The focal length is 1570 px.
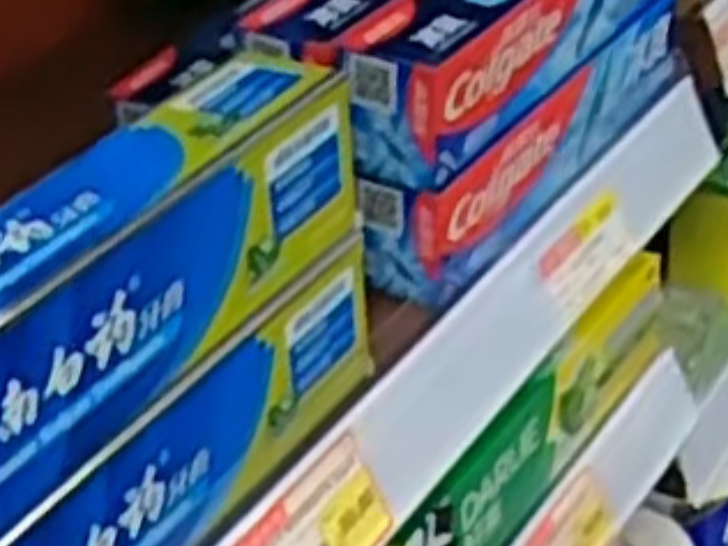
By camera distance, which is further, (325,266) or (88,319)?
(325,266)

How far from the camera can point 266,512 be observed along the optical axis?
473mm

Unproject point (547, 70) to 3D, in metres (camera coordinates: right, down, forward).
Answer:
(0.068, -0.075, 0.578)

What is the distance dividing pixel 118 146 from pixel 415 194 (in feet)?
0.445

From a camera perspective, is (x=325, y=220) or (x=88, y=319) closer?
(x=88, y=319)

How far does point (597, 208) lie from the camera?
2.077 feet

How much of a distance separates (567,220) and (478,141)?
0.084 m

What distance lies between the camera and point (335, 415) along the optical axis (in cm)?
50.0

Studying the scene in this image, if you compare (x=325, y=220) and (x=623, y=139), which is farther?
(x=623, y=139)

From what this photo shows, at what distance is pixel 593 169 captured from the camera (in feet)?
2.082

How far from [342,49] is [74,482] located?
183 mm

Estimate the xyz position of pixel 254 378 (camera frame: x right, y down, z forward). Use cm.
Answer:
(-3.2, 3.1, 46.3)

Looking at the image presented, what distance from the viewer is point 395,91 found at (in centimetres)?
51.2

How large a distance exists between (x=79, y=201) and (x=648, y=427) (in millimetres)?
428

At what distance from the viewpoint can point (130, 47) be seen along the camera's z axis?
2.576ft

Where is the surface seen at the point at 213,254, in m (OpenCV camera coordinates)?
(-0.041, -0.005, 0.431)

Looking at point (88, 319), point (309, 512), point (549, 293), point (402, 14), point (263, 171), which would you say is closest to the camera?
point (88, 319)

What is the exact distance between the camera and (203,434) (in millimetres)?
447

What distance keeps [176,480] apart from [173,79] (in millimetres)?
223

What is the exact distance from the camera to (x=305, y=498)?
48.6 centimetres

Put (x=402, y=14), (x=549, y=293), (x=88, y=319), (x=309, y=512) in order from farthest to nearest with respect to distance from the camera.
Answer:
(x=549, y=293) > (x=402, y=14) > (x=309, y=512) > (x=88, y=319)

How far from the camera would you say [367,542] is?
0.506 metres

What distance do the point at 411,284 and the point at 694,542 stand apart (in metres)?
0.581
